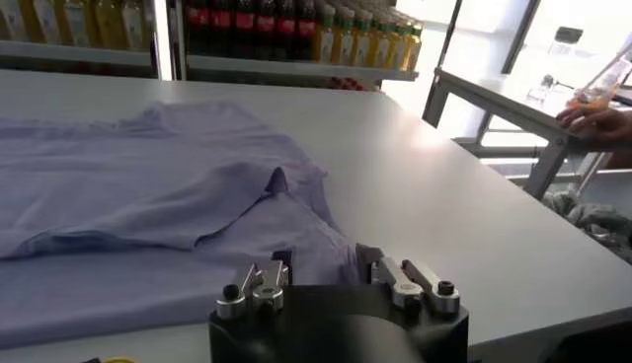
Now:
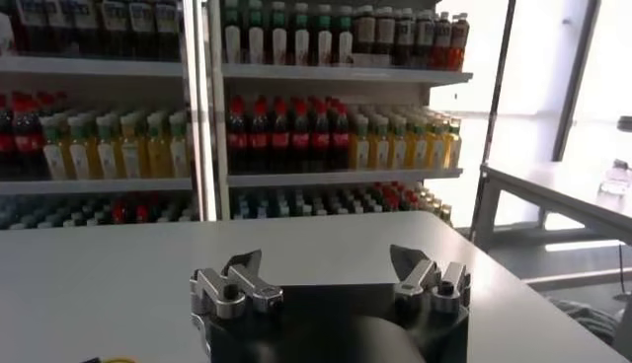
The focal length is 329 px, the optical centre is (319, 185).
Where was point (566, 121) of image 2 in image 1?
[518, 43]
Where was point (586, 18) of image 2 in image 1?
out of view
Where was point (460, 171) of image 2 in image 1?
[416, 74]
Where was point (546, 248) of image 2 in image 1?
[481, 161]
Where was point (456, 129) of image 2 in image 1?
[418, 32]
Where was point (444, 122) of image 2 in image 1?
[408, 23]
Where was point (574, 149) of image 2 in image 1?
[521, 68]
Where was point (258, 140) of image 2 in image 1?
[221, 18]
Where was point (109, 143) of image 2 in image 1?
[48, 0]
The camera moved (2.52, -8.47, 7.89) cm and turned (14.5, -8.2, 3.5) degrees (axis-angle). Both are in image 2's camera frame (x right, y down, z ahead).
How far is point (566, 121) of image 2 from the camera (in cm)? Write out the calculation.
Same point in image 1: (518, 43)
Lens distortion: small
Without the rotation = (518, 43) rotated by (-14.5, 8.2, -3.5) degrees = (562, 112)
Disparity in y = 112 - 121 = -9 px, too small to triangulate
Depth ≈ 194.2 cm
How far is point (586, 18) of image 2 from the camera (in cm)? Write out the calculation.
Same point in image 1: out of view, so can't triangulate
Depth ≈ 180.0 cm
